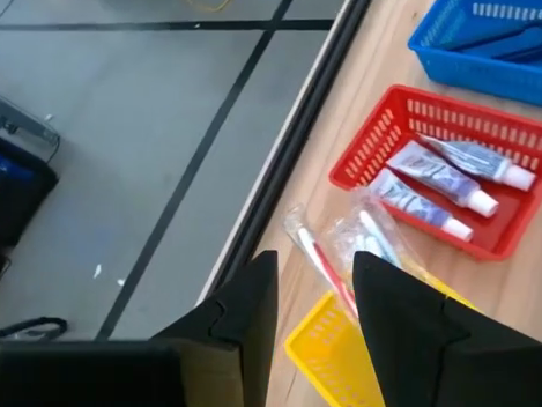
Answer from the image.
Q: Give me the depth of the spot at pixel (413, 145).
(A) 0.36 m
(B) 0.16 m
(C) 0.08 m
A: (A)
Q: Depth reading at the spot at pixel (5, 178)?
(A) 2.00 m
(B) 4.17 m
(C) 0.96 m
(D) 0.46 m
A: (A)
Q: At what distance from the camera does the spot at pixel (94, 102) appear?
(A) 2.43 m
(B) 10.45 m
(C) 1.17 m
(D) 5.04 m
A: (A)
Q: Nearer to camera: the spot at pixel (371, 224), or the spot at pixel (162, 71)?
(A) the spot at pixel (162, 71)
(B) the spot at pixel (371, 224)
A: (B)
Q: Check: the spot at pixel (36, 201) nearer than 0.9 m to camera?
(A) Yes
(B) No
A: (B)
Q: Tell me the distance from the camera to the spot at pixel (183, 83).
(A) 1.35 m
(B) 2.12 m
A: (B)
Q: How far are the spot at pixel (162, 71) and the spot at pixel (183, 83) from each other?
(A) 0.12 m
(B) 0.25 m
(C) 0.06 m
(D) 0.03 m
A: (B)
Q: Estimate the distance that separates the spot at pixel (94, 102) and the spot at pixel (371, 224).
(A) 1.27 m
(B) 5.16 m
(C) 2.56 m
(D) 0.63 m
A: (C)
